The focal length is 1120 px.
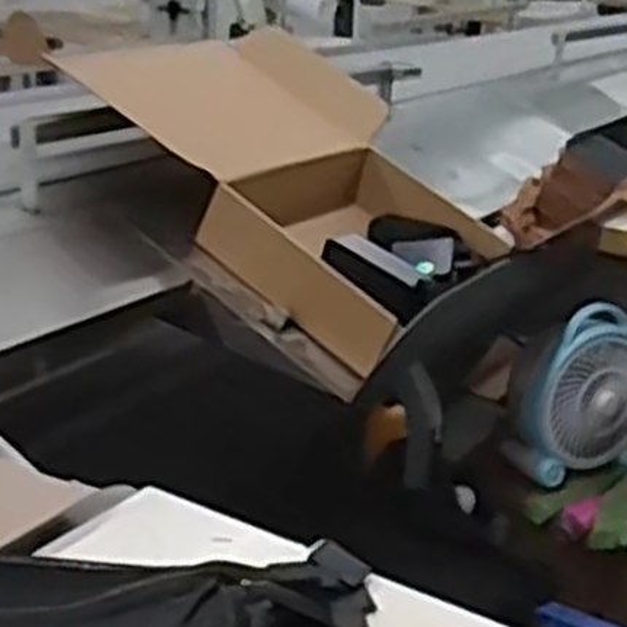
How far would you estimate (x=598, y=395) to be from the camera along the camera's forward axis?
1646 millimetres

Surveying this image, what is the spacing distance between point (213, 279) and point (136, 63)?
340mm

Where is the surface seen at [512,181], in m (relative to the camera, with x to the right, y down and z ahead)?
(0.359, -0.237, 2.021)

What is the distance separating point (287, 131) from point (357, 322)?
38.0 cm

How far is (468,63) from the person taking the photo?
2531 millimetres

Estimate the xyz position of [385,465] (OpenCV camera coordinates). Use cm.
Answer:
(10.2, 21.5, 157.4)

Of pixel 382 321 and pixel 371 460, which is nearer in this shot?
pixel 382 321

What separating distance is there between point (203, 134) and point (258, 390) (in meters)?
1.21

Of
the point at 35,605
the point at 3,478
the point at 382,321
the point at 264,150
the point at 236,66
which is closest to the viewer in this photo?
the point at 35,605

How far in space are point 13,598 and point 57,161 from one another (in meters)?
0.74

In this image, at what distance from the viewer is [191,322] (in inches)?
50.92

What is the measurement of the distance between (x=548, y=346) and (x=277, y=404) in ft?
3.43

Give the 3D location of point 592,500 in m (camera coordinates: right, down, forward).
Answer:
(0.408, 0.273, 1.612)

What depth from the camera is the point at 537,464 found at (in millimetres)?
1632

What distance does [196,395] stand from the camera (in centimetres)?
246.7

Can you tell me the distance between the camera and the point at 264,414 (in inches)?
101.18

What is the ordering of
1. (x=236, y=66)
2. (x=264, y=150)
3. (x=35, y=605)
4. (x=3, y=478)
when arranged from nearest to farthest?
1. (x=35, y=605)
2. (x=3, y=478)
3. (x=264, y=150)
4. (x=236, y=66)

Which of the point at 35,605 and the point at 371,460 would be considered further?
the point at 371,460

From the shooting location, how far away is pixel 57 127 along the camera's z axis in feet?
4.12

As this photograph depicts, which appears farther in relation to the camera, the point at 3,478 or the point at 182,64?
the point at 182,64

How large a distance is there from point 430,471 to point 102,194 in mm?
574

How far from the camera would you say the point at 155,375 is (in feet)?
7.83

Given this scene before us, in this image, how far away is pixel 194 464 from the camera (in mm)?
2521
